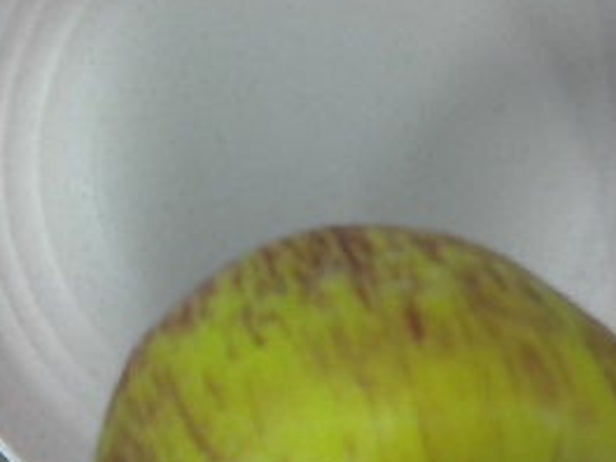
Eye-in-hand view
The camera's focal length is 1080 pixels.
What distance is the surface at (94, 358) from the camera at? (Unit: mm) Approx. 283 millimeters
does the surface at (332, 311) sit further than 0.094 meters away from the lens Yes
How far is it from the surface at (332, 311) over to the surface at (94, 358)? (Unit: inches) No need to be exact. Approx. 7 inches
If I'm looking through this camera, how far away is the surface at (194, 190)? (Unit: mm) Approx. 274 millimeters
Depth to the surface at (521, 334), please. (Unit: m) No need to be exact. Approx. 0.12 meters
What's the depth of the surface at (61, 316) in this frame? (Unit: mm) Approx. 281 millimeters
